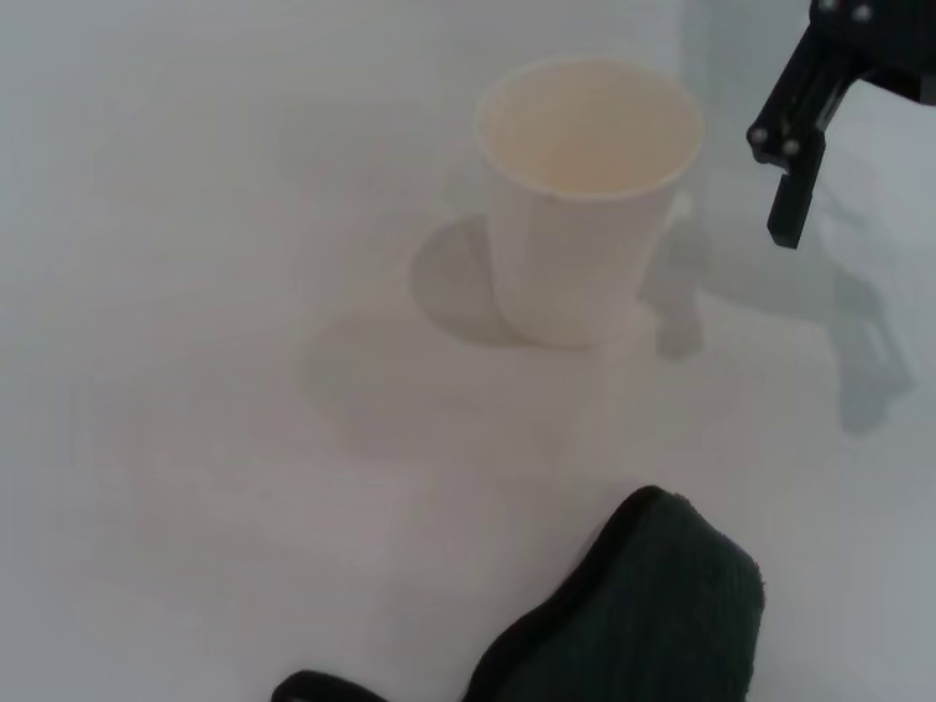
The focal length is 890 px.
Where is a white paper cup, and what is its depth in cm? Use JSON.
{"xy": [590, 139], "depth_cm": 30.8}
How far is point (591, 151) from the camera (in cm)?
31.0
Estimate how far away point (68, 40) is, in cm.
43.9
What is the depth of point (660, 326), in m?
0.335
